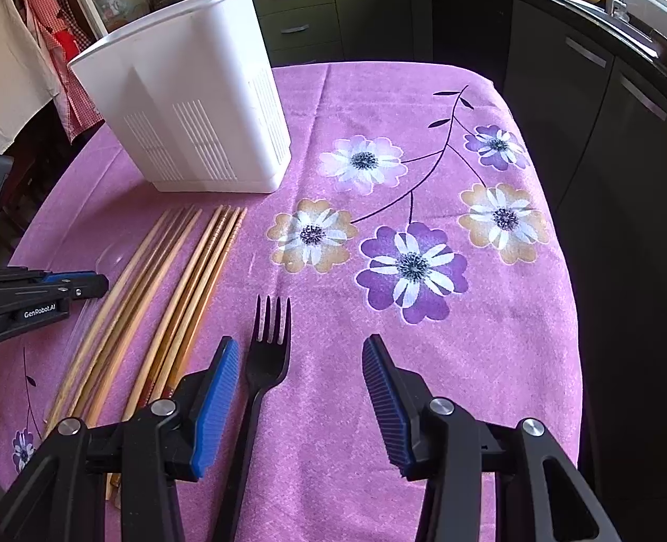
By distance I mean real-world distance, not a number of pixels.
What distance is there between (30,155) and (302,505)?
2.077 m

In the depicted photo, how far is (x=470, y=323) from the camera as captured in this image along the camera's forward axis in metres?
0.181

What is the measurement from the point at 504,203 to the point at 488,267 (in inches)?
2.46

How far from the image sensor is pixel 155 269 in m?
0.227

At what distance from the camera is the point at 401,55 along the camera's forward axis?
1.522m

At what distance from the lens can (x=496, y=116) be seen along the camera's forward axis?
0.282 m

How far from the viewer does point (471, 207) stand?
225 millimetres

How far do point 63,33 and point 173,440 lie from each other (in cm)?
137.9

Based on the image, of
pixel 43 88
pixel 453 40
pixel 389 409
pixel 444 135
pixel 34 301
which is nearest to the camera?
pixel 389 409

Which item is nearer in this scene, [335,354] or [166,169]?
[335,354]

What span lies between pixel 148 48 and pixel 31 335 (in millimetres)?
280

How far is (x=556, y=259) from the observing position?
7.66 inches

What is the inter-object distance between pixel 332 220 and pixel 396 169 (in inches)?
2.87

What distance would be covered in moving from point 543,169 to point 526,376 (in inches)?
34.23

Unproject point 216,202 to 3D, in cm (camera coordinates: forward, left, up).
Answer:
(25.7, 9.8, 5.8)

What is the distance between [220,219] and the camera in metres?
0.245

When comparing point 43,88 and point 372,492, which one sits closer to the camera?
point 372,492

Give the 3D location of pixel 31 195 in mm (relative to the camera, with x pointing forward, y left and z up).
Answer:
(1485, 2077, 532)

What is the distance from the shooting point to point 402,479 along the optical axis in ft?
0.463

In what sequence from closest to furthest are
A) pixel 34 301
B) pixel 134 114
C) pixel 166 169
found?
1. pixel 34 301
2. pixel 134 114
3. pixel 166 169

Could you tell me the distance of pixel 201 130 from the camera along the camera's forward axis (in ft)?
0.649

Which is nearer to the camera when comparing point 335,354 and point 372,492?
point 372,492

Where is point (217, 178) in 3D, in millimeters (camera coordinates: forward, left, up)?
(244, 93, 75)
